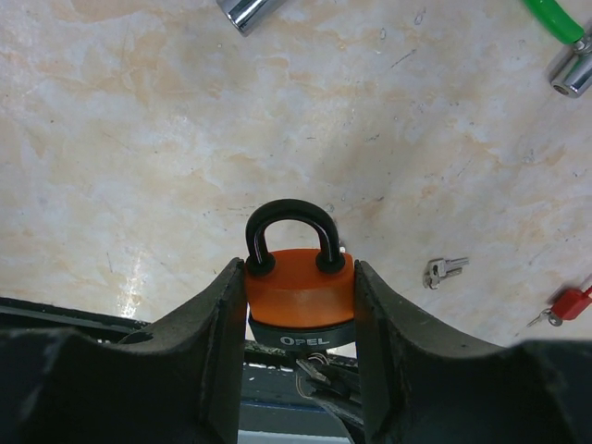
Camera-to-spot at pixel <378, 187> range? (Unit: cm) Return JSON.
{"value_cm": 29.0}

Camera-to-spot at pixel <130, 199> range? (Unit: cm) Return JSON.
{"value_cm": 26.1}

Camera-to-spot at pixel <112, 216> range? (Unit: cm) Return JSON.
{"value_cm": 26.6}

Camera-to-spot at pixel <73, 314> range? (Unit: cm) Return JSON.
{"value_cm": 31.1}

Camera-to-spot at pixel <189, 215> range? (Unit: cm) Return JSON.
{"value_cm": 27.6}

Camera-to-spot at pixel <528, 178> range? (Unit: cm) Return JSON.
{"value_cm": 30.9}

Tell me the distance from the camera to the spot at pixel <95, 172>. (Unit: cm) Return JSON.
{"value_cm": 24.6}

